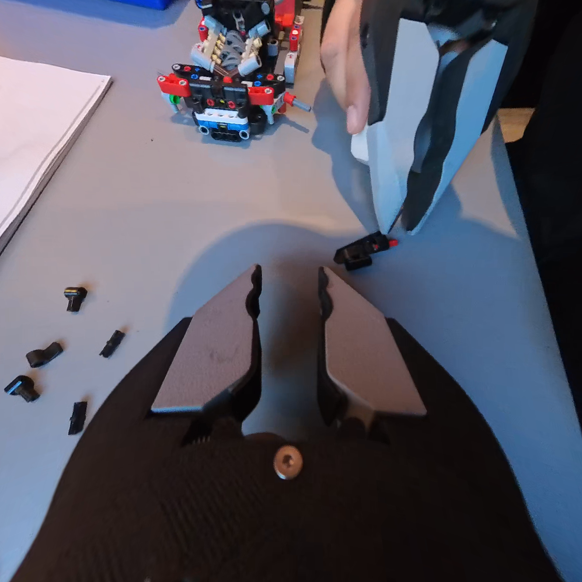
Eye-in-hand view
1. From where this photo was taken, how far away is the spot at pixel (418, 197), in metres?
0.161 m
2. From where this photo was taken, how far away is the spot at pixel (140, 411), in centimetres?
6.3 cm
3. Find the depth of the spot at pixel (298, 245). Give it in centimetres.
17.3 cm
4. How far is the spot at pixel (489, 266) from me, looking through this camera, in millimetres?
171 mm
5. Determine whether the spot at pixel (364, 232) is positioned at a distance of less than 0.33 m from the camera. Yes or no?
yes
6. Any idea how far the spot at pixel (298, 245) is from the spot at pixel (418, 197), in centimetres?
8.4 cm
